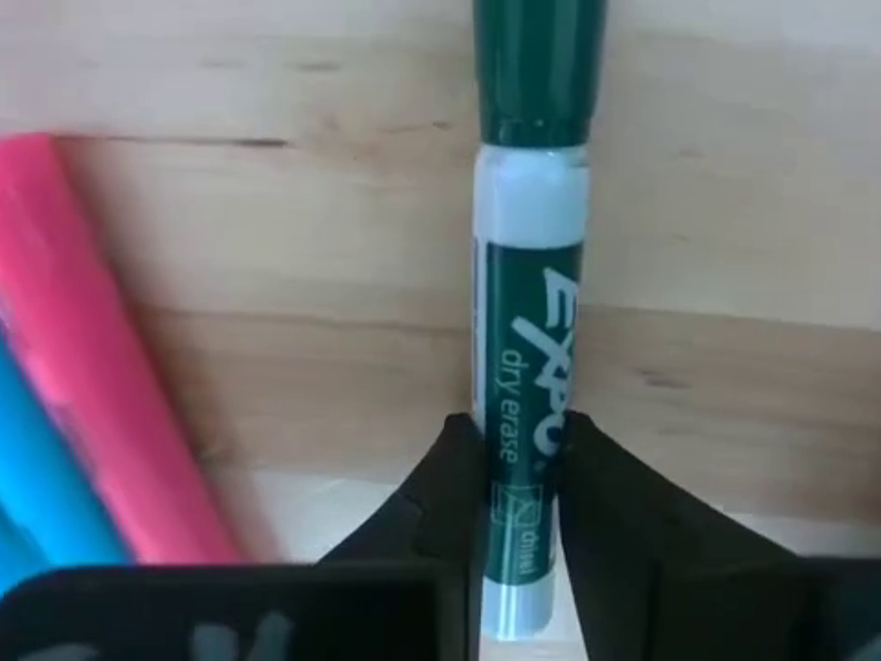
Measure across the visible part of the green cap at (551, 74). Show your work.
Real size: about 1.5 cm
Edges: (478, 74), (597, 74)
Size in pixels = 597 - 478 = 119 px
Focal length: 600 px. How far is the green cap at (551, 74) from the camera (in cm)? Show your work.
Depth = focal length * real size / size in pixels = 600 * 1.5 / 119 = 7.6 cm
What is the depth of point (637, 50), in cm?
8.6
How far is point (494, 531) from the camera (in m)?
0.10
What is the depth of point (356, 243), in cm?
10.1
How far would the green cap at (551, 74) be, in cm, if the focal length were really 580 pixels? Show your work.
Depth = focal length * real size / size in pixels = 580 * 1.5 / 119 = 7.3 cm
